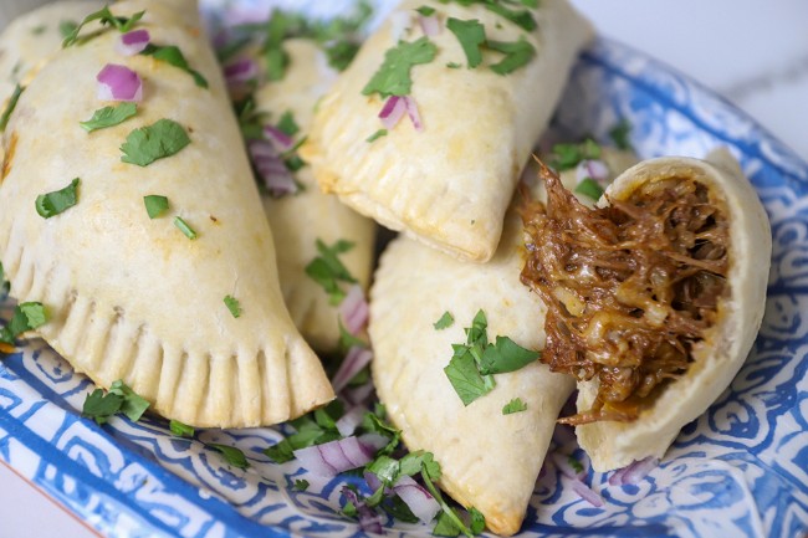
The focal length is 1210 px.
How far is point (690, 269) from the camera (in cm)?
31.3
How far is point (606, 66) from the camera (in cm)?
44.7
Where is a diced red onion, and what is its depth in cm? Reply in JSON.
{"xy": [335, 456], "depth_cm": 35.6}
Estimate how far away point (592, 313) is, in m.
0.320
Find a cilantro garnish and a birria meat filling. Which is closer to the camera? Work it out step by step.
Cilantro garnish: pixel (482, 360), depth ~ 35.2 cm
Birria meat filling: pixel (627, 286), depth ~ 31.3 cm
Depths: 31.3 < 35.2
Closer to the camera: birria meat filling
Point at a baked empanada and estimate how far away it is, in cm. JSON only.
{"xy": [426, 389], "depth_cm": 36.1}
